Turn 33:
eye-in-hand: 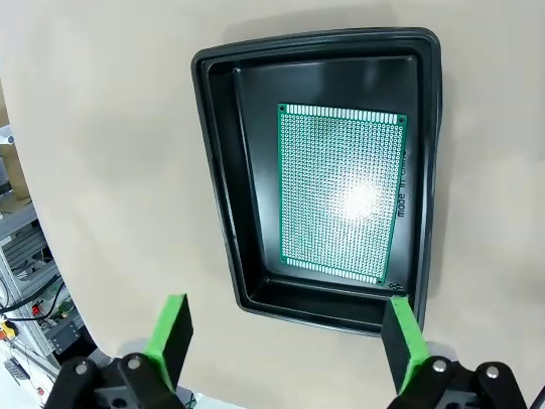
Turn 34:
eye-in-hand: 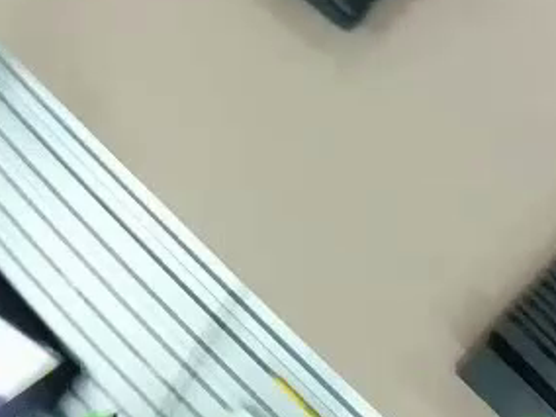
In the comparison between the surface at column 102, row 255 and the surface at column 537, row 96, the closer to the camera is the surface at column 537, row 96.
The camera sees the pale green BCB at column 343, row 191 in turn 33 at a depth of 23 centimetres.
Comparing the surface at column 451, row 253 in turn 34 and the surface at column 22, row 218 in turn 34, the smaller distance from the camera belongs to the surface at column 451, row 253 in turn 34.
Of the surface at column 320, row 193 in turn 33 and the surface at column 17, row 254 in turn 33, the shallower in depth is the surface at column 320, row 193 in turn 33.
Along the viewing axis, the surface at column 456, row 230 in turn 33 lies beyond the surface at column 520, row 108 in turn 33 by 4 centimetres.
